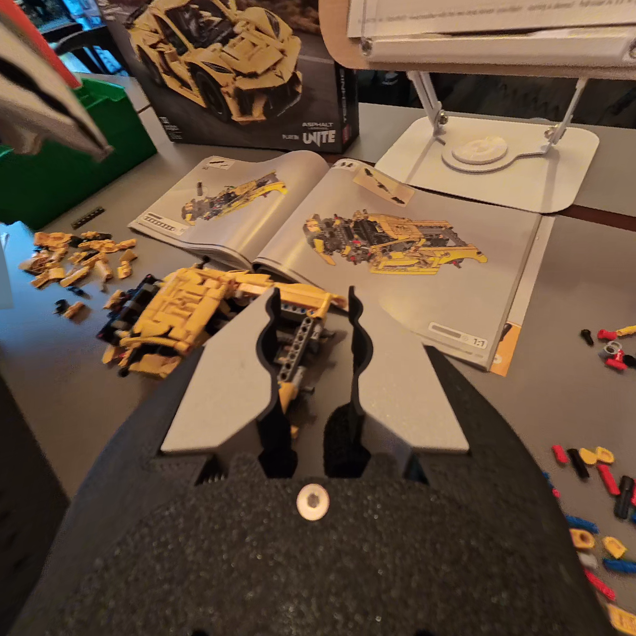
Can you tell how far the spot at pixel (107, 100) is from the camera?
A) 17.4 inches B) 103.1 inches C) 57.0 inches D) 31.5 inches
A
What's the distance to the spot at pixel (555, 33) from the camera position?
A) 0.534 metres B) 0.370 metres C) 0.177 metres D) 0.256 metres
C
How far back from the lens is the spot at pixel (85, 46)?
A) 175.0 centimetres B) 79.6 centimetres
B
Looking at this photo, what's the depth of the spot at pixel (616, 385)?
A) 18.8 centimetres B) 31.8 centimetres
A
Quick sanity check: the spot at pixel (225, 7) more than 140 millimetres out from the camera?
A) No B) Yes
B
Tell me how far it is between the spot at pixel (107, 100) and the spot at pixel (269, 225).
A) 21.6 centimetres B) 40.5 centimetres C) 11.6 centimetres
B
